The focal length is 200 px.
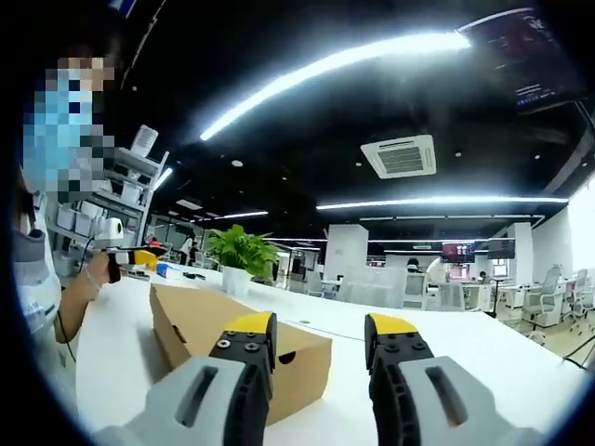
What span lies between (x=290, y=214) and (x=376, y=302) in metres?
4.476

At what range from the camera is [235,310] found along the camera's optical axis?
262 mm

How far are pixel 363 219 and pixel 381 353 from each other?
5189mm

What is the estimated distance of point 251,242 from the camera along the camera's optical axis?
35.70 inches

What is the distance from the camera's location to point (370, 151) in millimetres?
2350

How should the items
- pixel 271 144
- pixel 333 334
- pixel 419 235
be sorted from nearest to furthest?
pixel 333 334
pixel 271 144
pixel 419 235

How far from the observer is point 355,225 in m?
5.219

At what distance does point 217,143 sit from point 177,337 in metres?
3.422

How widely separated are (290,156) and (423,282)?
272.3 cm

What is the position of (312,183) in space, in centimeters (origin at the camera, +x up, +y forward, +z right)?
(83.9, 377.7, -0.8)

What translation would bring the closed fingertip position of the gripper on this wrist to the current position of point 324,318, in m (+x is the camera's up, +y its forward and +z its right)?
(-0.281, 0.534, 0.031)

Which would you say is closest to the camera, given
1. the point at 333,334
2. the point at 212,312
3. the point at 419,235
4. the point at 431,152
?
the point at 212,312

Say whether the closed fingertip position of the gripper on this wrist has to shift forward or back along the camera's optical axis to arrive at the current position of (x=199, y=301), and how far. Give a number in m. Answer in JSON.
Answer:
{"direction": "forward", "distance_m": 0.133}

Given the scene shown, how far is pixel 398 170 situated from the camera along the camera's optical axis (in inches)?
103.75

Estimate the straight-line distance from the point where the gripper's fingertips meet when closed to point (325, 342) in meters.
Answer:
0.096

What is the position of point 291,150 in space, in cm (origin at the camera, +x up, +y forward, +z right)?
(119.2, 288.7, -34.0)

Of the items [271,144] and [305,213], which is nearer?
[271,144]

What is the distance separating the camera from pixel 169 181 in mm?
4108

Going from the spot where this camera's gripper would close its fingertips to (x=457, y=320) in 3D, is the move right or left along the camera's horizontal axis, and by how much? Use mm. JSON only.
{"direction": "right", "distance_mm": 589}

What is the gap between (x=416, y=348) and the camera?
6.1 centimetres

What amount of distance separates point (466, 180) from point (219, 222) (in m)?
6.321

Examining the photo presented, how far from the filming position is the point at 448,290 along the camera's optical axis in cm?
217.2

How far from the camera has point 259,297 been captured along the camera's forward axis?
2.910 feet

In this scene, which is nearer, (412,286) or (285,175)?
(412,286)

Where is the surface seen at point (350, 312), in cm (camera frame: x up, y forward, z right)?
(-38.6, 80.6, 16.8)

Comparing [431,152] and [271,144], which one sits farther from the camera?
[271,144]

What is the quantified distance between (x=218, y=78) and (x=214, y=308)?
97.84 inches
